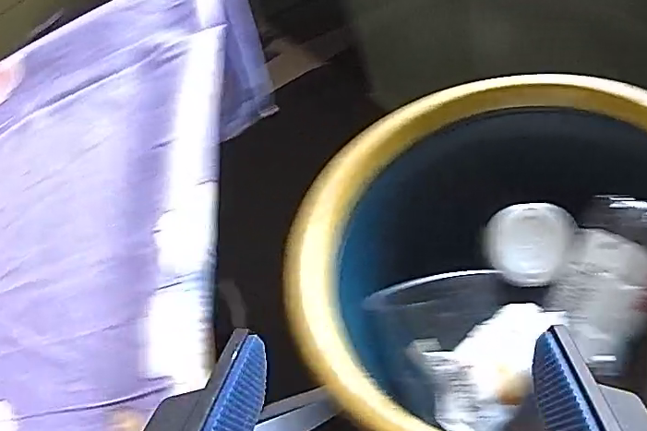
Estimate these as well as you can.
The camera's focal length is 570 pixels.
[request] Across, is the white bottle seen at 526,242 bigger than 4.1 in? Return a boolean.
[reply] False
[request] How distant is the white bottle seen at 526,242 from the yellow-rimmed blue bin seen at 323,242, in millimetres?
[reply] 113 mm.
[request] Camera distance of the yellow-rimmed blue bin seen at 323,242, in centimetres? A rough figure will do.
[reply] 28 cm.
